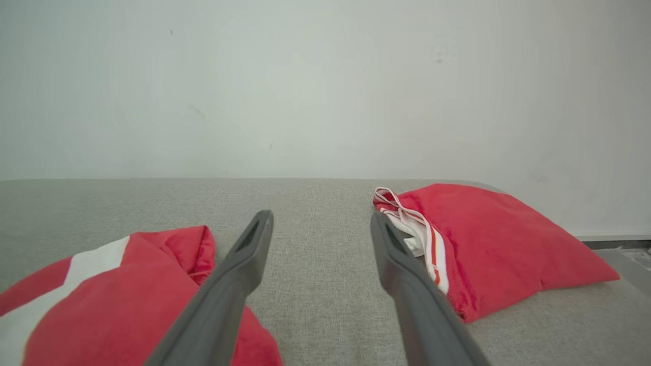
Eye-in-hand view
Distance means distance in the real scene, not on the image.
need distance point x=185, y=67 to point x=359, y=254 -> 53.3 cm
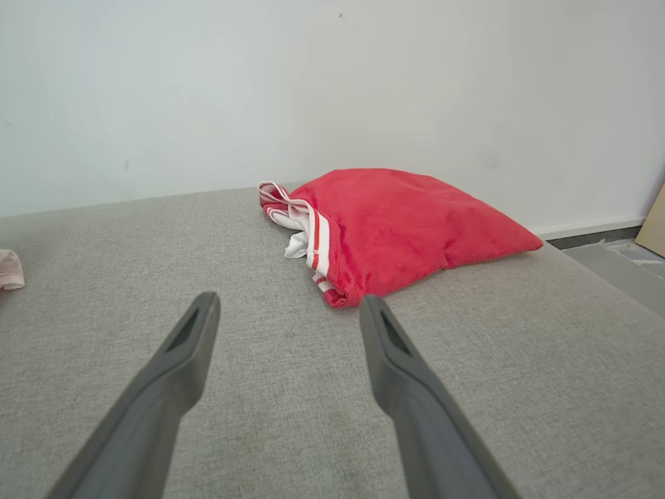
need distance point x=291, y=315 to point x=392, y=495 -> 11.4 cm
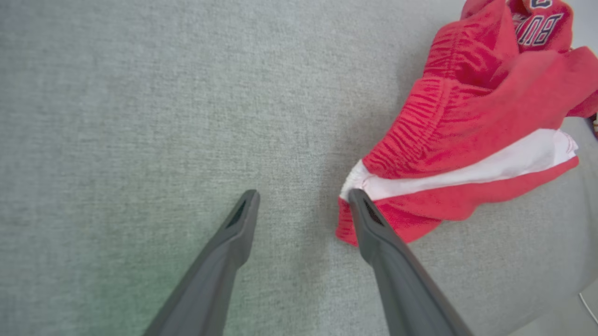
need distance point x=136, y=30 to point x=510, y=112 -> 18.9 cm
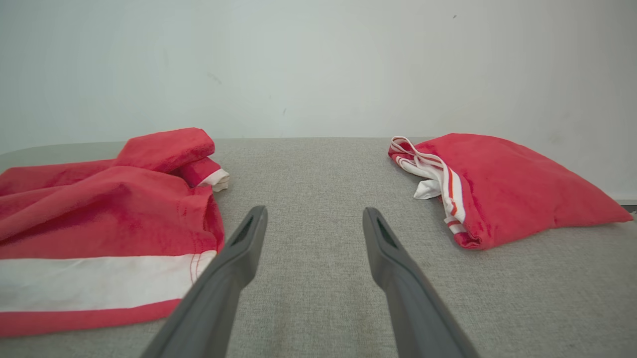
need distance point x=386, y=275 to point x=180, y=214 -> 15.6 cm
